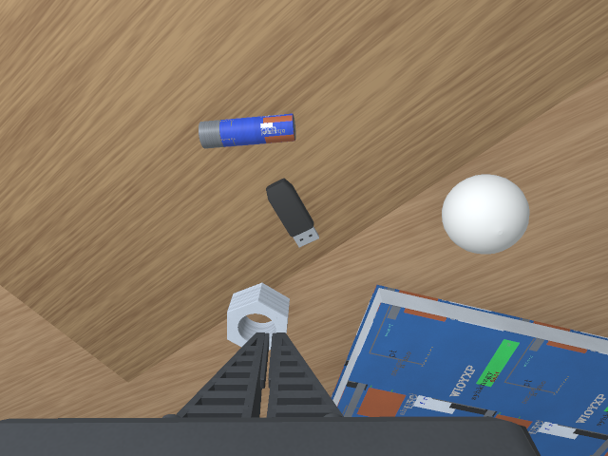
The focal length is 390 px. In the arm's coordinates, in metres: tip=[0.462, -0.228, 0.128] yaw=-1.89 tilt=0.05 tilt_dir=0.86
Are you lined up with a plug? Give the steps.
Plug: pixel (292, 212)
Spot straight below the gripper: (290, 213)
Offset right in the image ≈ 0.001 m
Offset up in the image ≈ 0.000 m
Image right, in the arm's axes = (cos(yaw), sin(yaw)) = (cos(-1.89), sin(-1.89)) = (-0.314, -0.949)
Image up, in the arm's axes = (-sin(yaw), cos(yaw)) = (0.949, -0.314)
Move = offset right · image right + offset up · image up = 0.001 · (-0.314, -0.949) + 0.000 · (0.949, -0.314) = (0.000, -0.001) m
New position = tip + move = (0.462, -0.228) + (0.000, -0.001) = (0.462, -0.229) m
Distance to move = √(0.000² + (-0.001)²) = 0.001 m
Lined up (within 0.02 m)? 0.001 < 0.02, so yes
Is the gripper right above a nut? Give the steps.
Nut: pixel (260, 304)
Spot straight below the gripper: (290, 213)
Offset right in the image ≈ -0.018 m
Offset up in the image ≈ -0.058 m
Image right, in the arm's axes = (cos(yaw), sin(yaw)) = (cos(-1.89), sin(-1.89)) = (-0.314, -0.949)
Image up, in the arm's axes = (-sin(yaw), cos(yaw)) = (0.949, -0.314)
Move = offset right · image right + offset up · image up = -0.018 · (-0.314, -0.949) + (-0.058) · (0.949, -0.314) = (-0.049, 0.035) m
New position = tip + move = (0.462, -0.228) + (-0.049, 0.035) = (0.413, -0.193) m
Distance to move = √((-0.049)² + 0.035²) = 0.060 m
Lined up (within 0.02 m)? 0.060 ≥ 0.02, so no
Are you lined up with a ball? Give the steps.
Ball: pixel (485, 214)
Spot straight below the gripper: (290, 213)
Offset right in the image ≈ 0.098 m
Offset up in the image ≈ 0.015 m
Image right, in the arm's axes = (cos(yaw), sin(yaw)) = (cos(-1.89), sin(-1.89)) = (-0.314, -0.949)
Image up, in the arm's axes = (-sin(yaw), cos(yaw)) = (0.949, -0.314)
Move = offset right · image right + offset up · image up = 0.098 · (-0.314, -0.949) + 0.015 · (0.949, -0.314) = (-0.017, -0.098) m
New position = tip + move = (0.462, -0.228) + (-0.017, -0.098) = (0.445, -0.326) m
Distance to move = √((-0.017)² + (-0.098)²) = 0.099 m
Lined up (within 0.02 m)? 0.099 ≥ 0.02, so no
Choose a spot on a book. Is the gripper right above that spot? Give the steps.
Book: pixel (478, 370)
Spot straight below the gripper: (290, 213)
Offset right in the image ≈ 0.127 m
Offset up in the image ≈ -0.109 m
Image right, in the arm's axes = (cos(yaw), sin(yaw)) = (cos(-1.89), sin(-1.89)) = (-0.314, -0.949)
Image up, in the arm's axes = (-sin(yaw), cos(yaw)) = (0.949, -0.314)
Move = offset right · image right + offset up · image up = 0.127 · (-0.314, -0.949) + (-0.109) · (0.949, -0.314) = (-0.143, -0.086) m
New position = tip + move = (0.462, -0.228) + (-0.143, -0.086) = (0.319, -0.314) m
Distance to move = √((-0.143)² + (-0.086)²) = 0.167 m
Lined up (within 0.02 m)? 0.167 ≥ 0.02, so no
